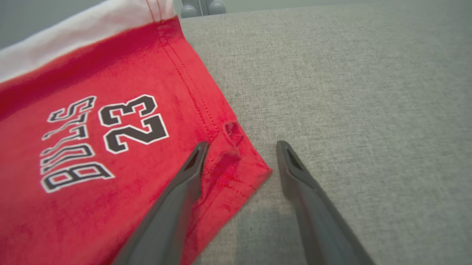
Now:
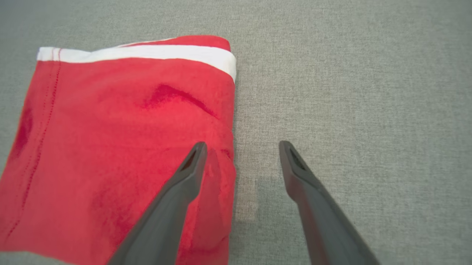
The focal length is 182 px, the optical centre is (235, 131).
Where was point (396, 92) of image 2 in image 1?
[349, 168]
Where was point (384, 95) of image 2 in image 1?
[331, 177]
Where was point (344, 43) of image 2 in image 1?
[263, 99]
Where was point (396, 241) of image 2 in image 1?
out of view
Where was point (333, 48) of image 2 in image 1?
[248, 108]
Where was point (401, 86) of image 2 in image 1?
[354, 157]
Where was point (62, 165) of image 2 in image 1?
out of view
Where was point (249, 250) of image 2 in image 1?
out of view
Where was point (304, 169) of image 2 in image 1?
on the gripper
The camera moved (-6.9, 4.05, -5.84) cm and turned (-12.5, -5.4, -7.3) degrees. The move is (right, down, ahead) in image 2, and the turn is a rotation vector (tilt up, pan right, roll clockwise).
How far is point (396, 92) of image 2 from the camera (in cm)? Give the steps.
In image 1: (349, 168)
Lens distortion: small
Corrected for the turn = (349, 168) rotated by (12.5, 5.4, 7.3) degrees = (367, 145)
Shift in y = 145 - 92 = 53 px
Pixels from centre = 145 - 131 = 14 px
Depth = (focal length × move down - pixels from centre × move ahead) / shift = (182 × 4.05 - 14 × (-5.84)) / 53 = (737.1 - (-81.76)) / 53 = 818.86 / 53 = 15.5 cm
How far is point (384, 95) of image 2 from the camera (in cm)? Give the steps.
In image 1: (331, 177)
Lens distortion: small
Corrected for the turn = (331, 177) rotated by (12.5, 5.4, 7.3) degrees = (345, 151)
Shift in y = 151 - 95 = 56 px
Pixels from centre = 151 - 131 = 20 px
Depth = (focal length × move down - pixels from centre × move ahead) / shift = (182 × 4.05 - 20 × (-5.84)) / 56 = (737.1 - (-116.8)) / 56 = 853.9 / 56 = 15.2 cm
